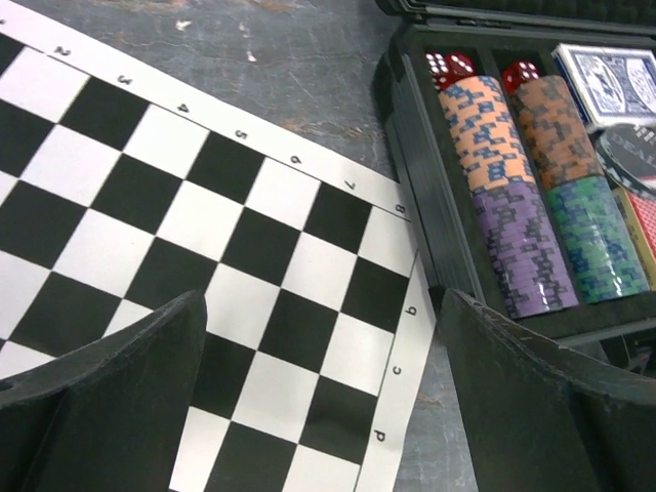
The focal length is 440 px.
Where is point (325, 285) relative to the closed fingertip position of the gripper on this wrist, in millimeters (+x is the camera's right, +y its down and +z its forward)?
(0, 4, 111)

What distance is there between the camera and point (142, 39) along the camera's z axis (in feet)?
0.898

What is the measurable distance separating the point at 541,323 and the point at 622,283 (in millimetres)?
51

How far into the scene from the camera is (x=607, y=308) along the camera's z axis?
0.242 meters

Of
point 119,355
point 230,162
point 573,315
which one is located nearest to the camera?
point 119,355

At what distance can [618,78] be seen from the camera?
0.303 meters

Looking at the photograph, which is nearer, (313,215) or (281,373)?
(281,373)

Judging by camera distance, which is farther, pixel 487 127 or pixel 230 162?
pixel 230 162

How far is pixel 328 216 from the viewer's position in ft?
0.898

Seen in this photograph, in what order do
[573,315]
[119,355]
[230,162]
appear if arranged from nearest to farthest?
[119,355], [573,315], [230,162]

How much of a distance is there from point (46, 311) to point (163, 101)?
0.439 feet

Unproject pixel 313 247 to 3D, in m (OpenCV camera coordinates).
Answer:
(-0.009, 0.001, 0.265)

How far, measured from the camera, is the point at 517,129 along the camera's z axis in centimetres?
26.8

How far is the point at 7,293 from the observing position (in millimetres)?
211

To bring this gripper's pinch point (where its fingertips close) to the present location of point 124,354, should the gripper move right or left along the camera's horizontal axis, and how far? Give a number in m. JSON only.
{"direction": "left", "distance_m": 0.041}

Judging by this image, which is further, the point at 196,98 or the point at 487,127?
the point at 196,98

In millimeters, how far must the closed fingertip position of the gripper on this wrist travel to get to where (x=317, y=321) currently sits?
105

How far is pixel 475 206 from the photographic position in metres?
0.240

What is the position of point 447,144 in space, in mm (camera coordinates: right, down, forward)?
(68, -58, 251)

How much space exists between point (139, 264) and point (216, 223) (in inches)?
1.82

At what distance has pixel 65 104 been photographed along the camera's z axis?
9.74 inches

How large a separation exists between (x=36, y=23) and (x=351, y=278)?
0.237 metres

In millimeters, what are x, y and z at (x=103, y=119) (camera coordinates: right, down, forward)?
(-128, -72, 251)

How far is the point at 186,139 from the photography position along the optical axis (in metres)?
0.262

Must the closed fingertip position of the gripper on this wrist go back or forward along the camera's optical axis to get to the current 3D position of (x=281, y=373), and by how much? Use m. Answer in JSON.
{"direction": "forward", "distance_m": 0.088}

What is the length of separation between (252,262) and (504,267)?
0.135 meters

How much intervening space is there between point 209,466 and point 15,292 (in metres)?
0.126
